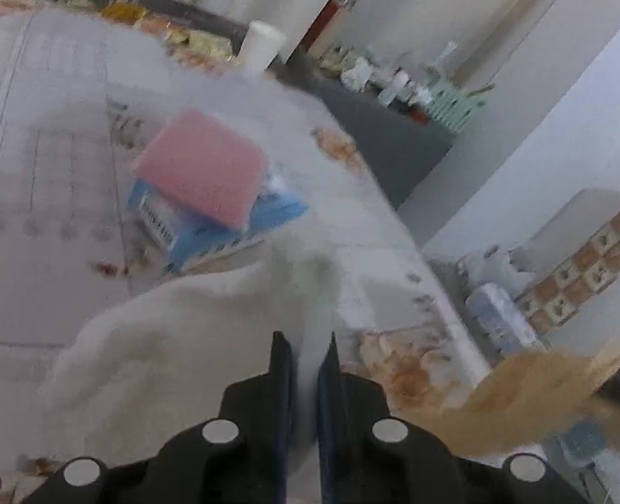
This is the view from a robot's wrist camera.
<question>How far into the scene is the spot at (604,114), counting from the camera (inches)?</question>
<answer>49.3 in</answer>
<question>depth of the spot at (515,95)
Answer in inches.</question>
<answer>50.1 in</answer>
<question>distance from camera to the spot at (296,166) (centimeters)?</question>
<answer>48.5 cm</answer>
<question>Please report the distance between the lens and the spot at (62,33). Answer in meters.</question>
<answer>0.414 m</answer>
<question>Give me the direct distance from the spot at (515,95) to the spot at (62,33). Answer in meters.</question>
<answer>1.317 m</answer>
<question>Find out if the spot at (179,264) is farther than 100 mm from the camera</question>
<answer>yes</answer>
